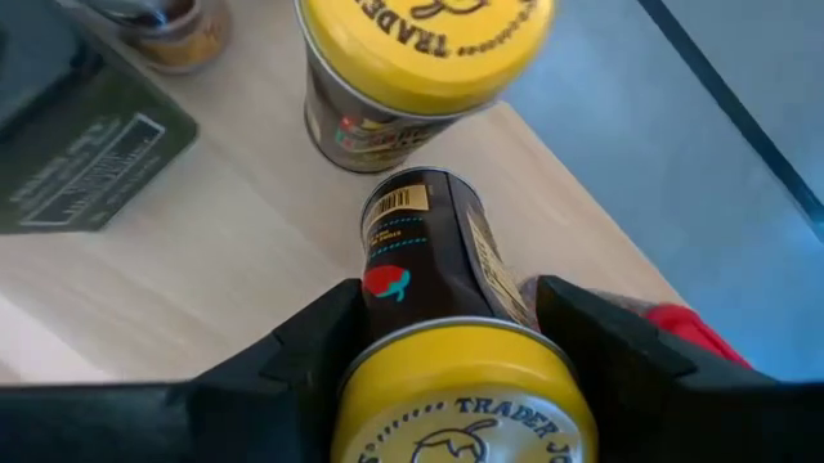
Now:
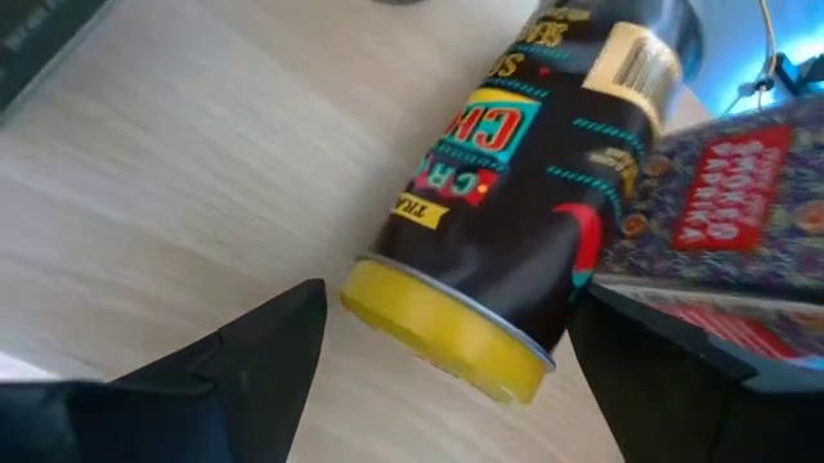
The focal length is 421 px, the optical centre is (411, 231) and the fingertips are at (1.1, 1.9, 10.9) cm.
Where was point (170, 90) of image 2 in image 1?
[188, 213]
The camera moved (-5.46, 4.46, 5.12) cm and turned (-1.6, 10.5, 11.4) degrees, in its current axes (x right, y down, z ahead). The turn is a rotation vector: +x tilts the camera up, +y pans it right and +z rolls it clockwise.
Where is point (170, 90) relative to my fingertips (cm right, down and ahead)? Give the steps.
Same point in image 1: (188, 213)
Lens distortion: small
Corrected for the turn = (188, 213) rotated by (1.6, -10.5, -11.4) degrees = (77, 257)
Disparity in y = 257 − 90 = 167 px
Pixels from centre = 257 − 231 = 26 px
Depth = (focal length × move down − pixels from centre × move ahead) / disparity = (421 × 4.46 − 26 × 5.12) / 167 = (1877.66 − 133.12) / 167 = 1744.54 / 167 = 10.4 cm
Right of the camera = (x − centre x) × depth / focal length = (170 − 411) × 10.4 / 421 = -6.0 cm
Down from the camera = (y − centre y) × depth / focal length = (90 − 231) × 10.4 / 421 = -3.5 cm
From the fingertips = (right, down, depth) − fingertips = (-6.0, -3.5, 10.4) − (1.1, 1.9, 10.9) = (-7.1, -5.4, -0.5) cm
Would the fingertips close on that exact spot? no
